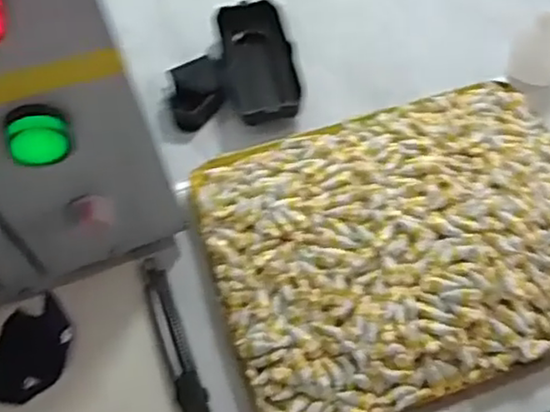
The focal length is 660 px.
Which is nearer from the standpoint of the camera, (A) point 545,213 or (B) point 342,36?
(A) point 545,213

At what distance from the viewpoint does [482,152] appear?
16.50 inches

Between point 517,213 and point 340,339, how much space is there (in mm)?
132

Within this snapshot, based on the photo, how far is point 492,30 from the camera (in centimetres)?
52.0

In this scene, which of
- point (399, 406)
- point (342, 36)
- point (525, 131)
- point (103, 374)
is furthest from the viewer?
point (342, 36)

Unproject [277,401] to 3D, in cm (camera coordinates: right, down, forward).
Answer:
(0.2, 10.8, 36.4)

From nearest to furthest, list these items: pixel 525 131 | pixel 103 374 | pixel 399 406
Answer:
pixel 399 406, pixel 103 374, pixel 525 131

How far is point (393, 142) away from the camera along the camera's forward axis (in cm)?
43.1

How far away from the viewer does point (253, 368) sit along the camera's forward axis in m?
0.372

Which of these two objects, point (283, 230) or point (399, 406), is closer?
point (399, 406)

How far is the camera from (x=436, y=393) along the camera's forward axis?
35.5cm

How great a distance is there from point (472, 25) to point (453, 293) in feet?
0.868

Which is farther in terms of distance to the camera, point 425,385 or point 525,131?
point 525,131

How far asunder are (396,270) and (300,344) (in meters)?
0.069

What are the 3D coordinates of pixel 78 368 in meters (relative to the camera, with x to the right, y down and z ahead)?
(-0.112, 0.094, 0.397)

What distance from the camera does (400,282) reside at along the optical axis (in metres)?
0.373

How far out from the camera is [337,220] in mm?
401

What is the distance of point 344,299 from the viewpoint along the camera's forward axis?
1.227 ft

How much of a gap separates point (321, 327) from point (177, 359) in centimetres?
8.6

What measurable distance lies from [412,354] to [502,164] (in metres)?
0.141

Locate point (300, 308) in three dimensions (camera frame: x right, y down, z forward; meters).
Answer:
(0.015, 0.058, 0.376)

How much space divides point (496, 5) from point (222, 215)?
0.298 m

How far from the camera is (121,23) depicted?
537 mm
